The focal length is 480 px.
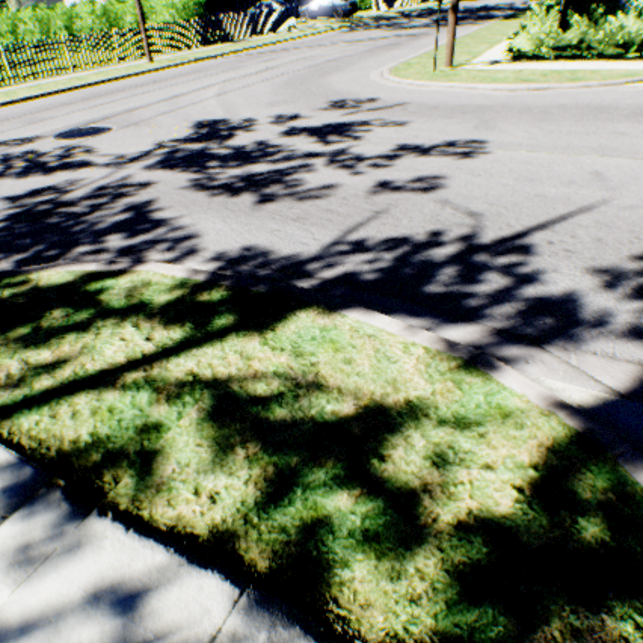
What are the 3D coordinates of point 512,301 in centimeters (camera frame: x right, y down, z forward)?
(138, -15, 361)

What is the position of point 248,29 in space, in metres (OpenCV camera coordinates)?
(-4.13, -16.28, 26.30)

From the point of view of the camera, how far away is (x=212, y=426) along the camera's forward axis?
8.45 feet

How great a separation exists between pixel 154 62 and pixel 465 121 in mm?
15385

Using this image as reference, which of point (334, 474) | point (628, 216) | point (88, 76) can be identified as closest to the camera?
point (334, 474)

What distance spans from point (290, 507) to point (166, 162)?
6.29 metres

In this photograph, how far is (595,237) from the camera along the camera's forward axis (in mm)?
4395

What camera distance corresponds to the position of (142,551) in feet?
6.59

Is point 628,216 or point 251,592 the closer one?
point 251,592

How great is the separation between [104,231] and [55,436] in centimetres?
308

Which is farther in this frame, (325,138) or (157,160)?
(325,138)

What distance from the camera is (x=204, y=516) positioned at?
7.01ft

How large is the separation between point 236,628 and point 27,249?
14.5 ft

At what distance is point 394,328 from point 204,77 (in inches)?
566

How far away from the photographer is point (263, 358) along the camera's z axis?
9.97 ft

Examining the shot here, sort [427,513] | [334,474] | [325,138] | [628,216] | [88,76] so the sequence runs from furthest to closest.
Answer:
[88,76]
[325,138]
[628,216]
[334,474]
[427,513]

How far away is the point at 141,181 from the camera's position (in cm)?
638

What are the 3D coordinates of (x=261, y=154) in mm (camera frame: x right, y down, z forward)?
(-910, -2510, 7147)

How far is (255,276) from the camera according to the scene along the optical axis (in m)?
4.12

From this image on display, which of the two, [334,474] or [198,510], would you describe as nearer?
[198,510]

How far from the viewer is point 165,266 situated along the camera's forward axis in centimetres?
413

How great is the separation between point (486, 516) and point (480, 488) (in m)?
0.14

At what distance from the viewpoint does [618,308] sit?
11.4ft
